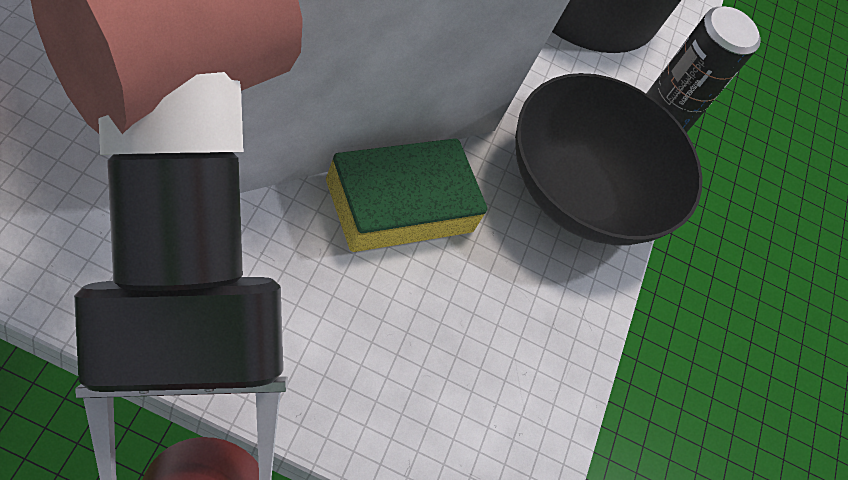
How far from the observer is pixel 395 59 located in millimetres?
709

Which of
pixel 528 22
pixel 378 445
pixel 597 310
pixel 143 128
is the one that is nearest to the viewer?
pixel 143 128

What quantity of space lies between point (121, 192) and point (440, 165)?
0.344m

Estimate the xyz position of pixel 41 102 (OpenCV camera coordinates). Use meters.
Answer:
(-0.296, -0.107, 0.765)

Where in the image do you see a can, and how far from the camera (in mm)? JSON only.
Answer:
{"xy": [706, 64], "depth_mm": 846}

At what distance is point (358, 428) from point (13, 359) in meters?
0.992

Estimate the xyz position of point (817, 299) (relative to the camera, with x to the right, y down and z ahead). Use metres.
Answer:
(0.810, 0.122, 2.034)

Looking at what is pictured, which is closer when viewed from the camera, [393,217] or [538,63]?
[393,217]

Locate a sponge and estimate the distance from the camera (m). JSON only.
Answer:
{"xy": [404, 194], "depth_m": 0.774}

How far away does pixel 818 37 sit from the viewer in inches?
97.61

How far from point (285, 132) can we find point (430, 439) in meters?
0.248

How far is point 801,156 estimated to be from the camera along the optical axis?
2239mm

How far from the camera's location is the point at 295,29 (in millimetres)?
518

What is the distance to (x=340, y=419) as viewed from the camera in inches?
27.70

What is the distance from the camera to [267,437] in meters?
0.535

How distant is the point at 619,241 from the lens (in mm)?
793

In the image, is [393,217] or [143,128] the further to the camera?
[393,217]

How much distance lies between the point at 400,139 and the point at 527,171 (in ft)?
0.357

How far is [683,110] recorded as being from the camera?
0.894 m
